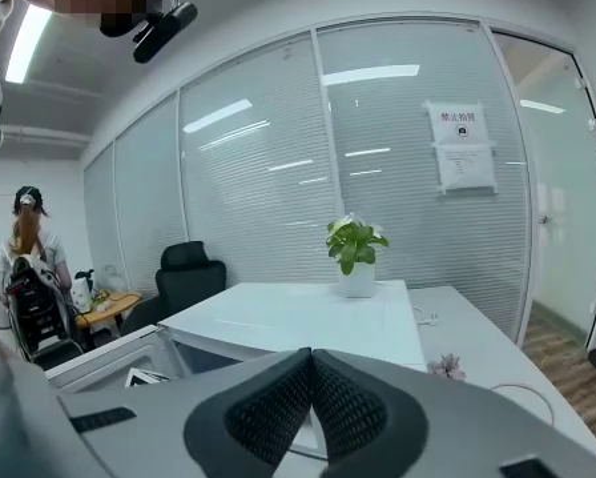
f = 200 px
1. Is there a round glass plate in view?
No
2. Report the depth value at the point at (229,163). (Unit: centimetres)
128.2
